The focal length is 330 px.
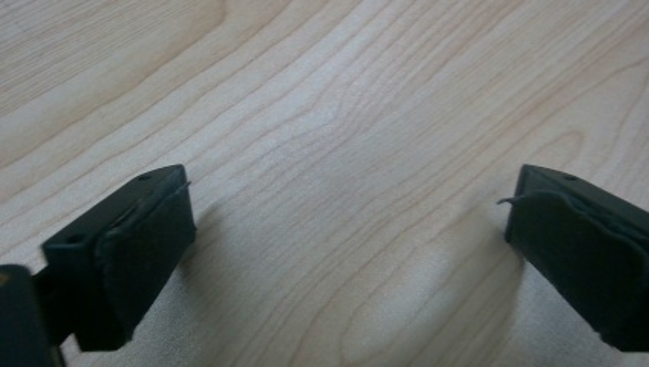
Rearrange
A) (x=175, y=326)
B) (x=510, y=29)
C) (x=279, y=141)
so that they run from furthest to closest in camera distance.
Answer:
(x=510, y=29), (x=279, y=141), (x=175, y=326)

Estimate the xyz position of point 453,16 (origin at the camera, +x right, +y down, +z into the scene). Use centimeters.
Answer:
(5.2, -6.7, 13.3)

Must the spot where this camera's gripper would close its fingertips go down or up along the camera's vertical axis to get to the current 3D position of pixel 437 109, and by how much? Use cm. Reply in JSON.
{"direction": "up", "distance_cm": 2.8}

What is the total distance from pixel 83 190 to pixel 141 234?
0.055 m

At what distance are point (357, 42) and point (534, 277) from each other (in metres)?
0.099

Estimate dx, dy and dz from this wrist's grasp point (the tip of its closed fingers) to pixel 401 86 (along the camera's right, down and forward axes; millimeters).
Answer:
(18, -37, 7)

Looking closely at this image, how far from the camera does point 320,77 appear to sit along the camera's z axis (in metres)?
0.120

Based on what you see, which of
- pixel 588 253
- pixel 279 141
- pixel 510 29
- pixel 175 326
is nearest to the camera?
pixel 588 253

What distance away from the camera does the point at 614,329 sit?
59mm

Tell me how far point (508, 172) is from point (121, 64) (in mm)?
141

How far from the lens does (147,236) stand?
0.220 ft

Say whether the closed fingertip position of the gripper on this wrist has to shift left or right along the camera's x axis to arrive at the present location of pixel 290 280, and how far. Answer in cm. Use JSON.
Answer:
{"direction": "left", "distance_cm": 1.9}

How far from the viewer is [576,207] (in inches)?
2.54

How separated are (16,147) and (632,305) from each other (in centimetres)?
16.5

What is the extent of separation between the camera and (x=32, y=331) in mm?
48

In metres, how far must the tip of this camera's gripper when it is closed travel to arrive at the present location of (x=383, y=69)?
0.046

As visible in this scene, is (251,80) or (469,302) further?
(251,80)

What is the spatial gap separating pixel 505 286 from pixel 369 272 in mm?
38

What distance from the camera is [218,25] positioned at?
0.129 metres

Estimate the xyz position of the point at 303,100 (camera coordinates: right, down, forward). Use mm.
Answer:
(-7, -29, 116)

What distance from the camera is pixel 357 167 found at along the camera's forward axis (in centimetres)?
10.6

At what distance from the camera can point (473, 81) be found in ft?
0.394

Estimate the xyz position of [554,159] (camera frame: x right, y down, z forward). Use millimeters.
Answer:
(75, -8, 108)

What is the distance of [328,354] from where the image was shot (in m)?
0.085

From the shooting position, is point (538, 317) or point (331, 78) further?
point (331, 78)

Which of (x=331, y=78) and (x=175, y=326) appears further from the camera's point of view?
(x=331, y=78)

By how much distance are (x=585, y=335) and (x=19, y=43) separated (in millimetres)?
211
